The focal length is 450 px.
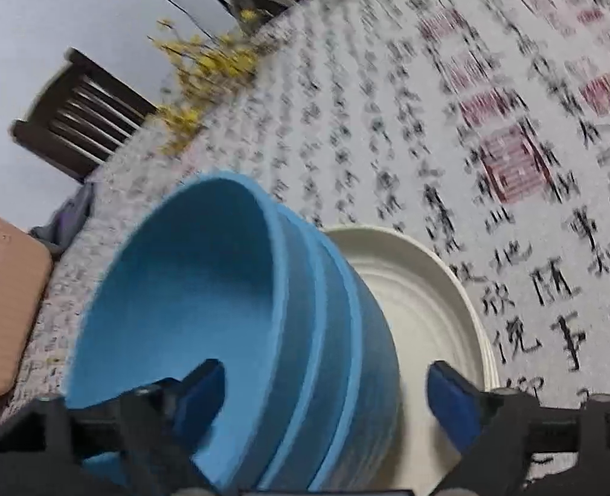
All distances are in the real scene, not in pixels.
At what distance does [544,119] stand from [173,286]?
25.6cm

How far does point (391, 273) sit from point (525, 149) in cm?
12.7

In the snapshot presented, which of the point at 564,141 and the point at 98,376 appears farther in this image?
the point at 564,141

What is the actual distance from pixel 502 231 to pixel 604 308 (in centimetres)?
8.0

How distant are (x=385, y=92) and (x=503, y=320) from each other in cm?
25.8

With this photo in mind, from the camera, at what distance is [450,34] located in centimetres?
38.2

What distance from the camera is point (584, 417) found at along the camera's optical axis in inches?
2.78

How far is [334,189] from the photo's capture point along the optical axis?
368mm

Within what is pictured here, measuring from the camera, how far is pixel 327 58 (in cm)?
50.8

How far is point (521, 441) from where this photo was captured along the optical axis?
68 millimetres

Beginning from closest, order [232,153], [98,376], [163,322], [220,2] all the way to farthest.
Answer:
[98,376], [163,322], [232,153], [220,2]

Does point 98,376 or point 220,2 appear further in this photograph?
point 220,2

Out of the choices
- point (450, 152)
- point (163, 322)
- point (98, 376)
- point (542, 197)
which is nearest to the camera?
point (98, 376)

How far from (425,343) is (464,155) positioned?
146 mm

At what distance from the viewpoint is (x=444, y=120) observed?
1.077 ft

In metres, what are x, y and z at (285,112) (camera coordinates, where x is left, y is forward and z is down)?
(0.023, 0.497, -0.154)

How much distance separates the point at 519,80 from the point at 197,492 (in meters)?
0.342

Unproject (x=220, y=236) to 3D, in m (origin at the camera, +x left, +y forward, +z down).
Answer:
(0.038, 0.199, -0.005)

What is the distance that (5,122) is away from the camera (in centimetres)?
97.4

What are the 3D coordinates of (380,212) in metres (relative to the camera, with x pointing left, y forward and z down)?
(-0.054, 0.320, -0.026)

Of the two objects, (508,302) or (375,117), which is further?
(375,117)

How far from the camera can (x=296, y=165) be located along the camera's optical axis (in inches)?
16.67

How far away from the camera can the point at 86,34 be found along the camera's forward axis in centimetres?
133.2
